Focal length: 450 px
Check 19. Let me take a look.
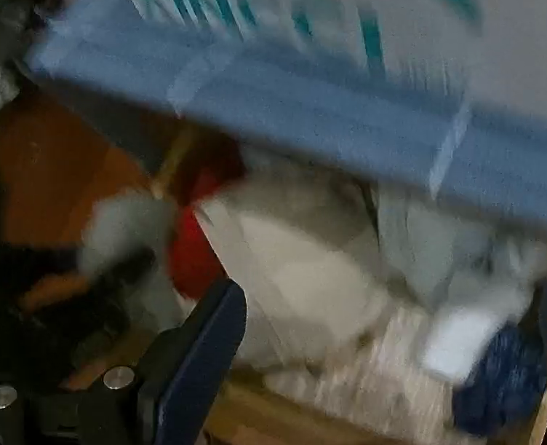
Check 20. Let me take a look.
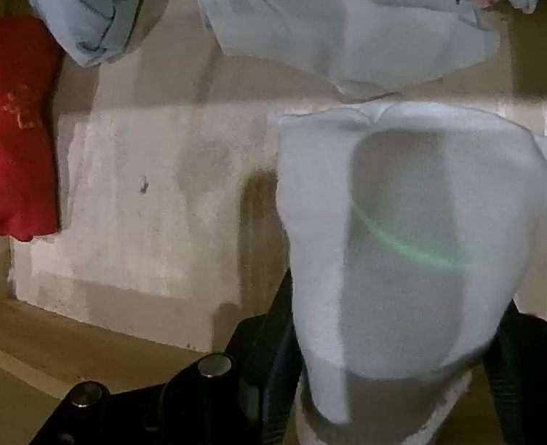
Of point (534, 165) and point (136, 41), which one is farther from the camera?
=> point (136, 41)
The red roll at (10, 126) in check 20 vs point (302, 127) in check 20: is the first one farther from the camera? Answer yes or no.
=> yes
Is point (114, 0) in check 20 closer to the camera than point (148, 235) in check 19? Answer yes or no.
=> yes
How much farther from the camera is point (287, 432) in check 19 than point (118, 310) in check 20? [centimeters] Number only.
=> 4.1
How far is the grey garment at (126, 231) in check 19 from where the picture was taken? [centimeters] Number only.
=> 28.7
